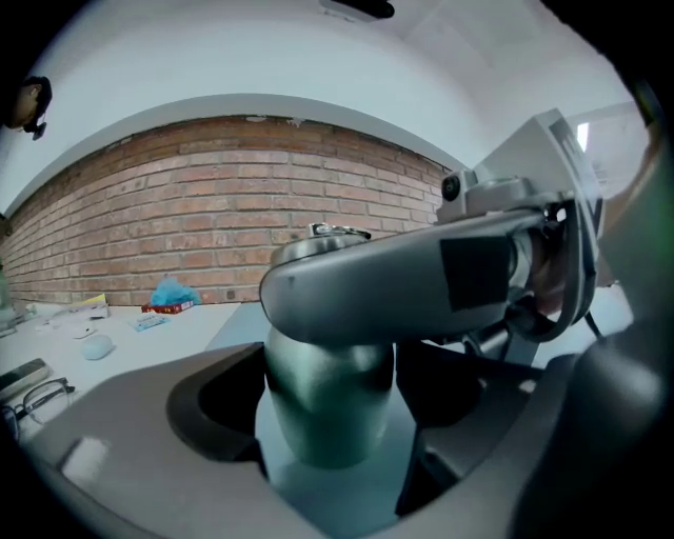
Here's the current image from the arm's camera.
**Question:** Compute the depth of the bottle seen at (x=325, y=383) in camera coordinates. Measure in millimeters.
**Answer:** 79 millimeters.

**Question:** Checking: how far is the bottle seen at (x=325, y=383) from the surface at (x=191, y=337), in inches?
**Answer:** 11.9 inches.

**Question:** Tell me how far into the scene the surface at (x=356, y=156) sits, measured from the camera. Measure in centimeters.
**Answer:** 56.9 centimeters.

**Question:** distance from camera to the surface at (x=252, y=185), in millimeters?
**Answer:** 450 millimeters.

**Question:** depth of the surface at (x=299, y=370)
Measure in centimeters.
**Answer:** 8.3 centimeters.

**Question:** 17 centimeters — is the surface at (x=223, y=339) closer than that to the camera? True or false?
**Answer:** False.

